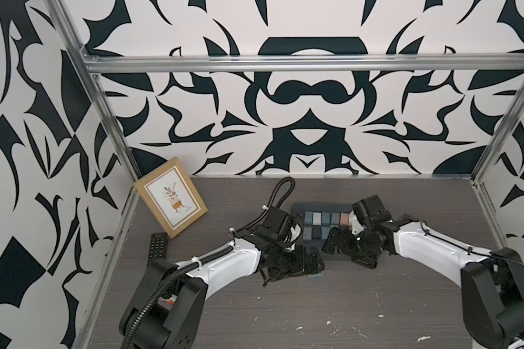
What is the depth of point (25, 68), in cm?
75.5
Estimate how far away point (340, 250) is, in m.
0.855
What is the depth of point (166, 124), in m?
1.105
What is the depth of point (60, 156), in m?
0.875
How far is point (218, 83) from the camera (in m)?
1.010
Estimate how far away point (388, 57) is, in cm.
95.4
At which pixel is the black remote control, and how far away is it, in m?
(158, 241), 1.032 m
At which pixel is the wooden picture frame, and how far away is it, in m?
(172, 197), 1.052 m
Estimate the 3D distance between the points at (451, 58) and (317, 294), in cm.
71.4
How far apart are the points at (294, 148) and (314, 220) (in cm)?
25.1
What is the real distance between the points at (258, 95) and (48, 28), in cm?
51.7
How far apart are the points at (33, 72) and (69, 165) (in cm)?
22.5
